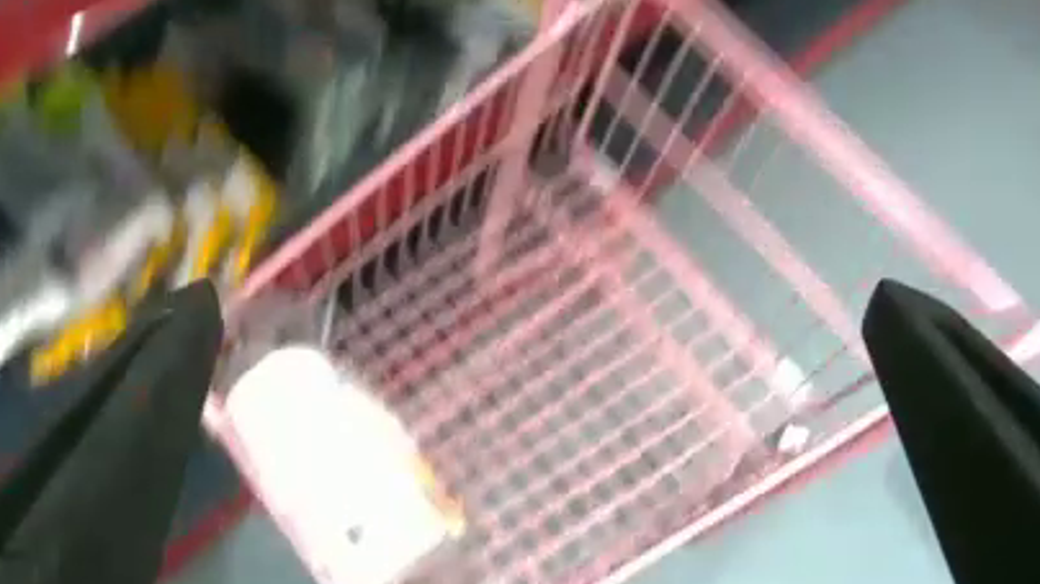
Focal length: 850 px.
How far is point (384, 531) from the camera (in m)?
0.526
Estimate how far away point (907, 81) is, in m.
1.551
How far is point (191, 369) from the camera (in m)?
0.124
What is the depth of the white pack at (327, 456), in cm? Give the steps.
Actual size ≈ 16.9 cm
Endpoints: (249, 369), (421, 561)
Size in the image = sqrt((421 - 249)^2 + (561 - 369)^2) = 258 px
Distance = focal length * actual size / size in the image = 850 * 16.9 / 258 = 55.7 cm
